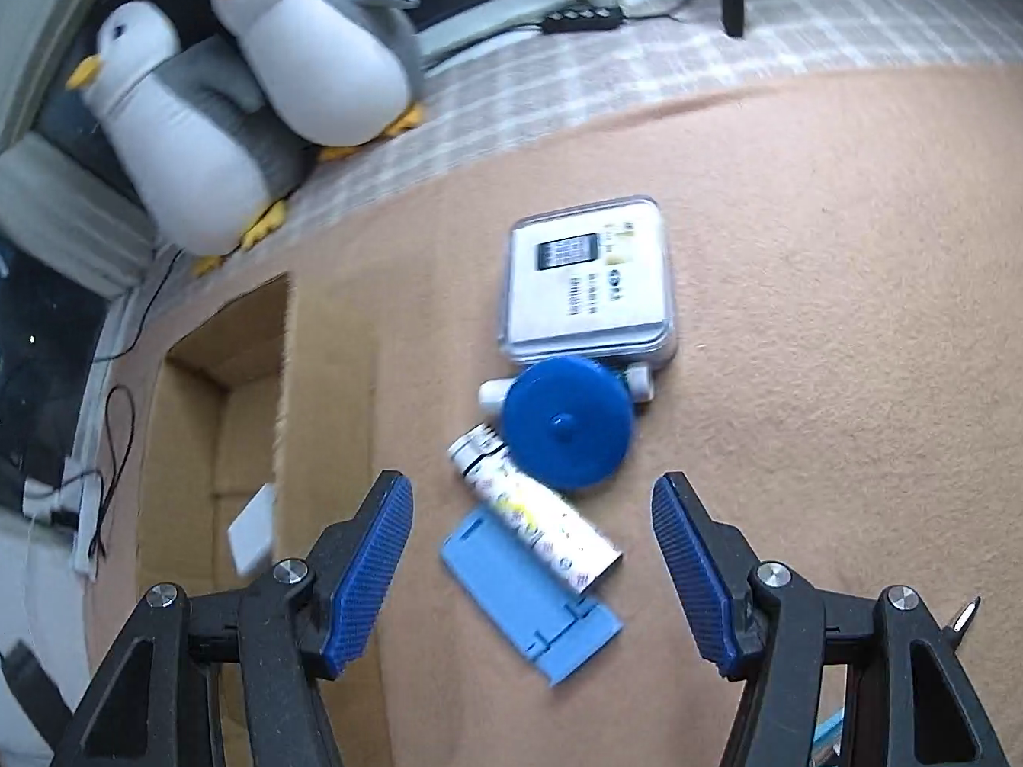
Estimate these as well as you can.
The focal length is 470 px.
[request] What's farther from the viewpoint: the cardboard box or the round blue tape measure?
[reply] cardboard box
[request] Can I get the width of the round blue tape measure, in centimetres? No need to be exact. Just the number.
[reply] 5
